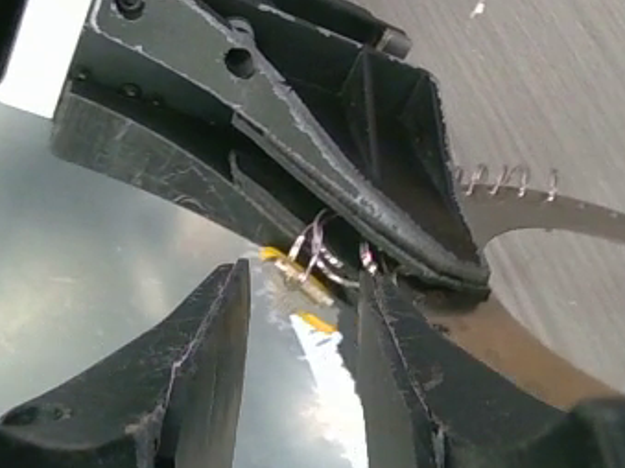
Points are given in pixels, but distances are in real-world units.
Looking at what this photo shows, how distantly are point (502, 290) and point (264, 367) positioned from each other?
0.194m

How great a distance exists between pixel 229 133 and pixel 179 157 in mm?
20

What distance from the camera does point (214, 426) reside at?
107 mm

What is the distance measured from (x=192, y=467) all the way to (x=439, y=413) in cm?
3.1

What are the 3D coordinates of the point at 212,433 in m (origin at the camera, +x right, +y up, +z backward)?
(-0.014, -0.029, -0.105)

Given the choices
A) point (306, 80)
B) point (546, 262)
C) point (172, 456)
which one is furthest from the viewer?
point (546, 262)

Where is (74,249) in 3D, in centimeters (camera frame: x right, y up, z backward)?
(-21.0, -1.3, -63.9)

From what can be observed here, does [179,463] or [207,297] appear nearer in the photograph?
[179,463]

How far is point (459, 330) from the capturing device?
0.161 metres

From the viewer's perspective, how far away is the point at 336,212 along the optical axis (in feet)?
0.597

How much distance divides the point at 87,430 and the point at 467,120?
0.517m

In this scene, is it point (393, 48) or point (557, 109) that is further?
point (557, 109)

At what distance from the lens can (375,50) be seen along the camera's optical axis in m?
0.214

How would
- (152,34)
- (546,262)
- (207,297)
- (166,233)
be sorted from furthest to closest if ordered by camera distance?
(166,233)
(546,262)
(152,34)
(207,297)

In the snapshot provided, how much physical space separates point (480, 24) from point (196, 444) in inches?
20.75

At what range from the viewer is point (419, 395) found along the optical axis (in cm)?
8.2

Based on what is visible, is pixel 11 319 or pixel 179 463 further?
pixel 11 319

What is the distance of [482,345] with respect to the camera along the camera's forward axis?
0.157 m

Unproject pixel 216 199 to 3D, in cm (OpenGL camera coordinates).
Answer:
(-2.7, 1.0, -20.2)

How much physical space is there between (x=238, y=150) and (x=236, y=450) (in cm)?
41.8

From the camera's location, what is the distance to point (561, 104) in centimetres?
53.5

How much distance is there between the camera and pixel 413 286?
0.566ft

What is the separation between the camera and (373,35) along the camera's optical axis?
0.227 meters
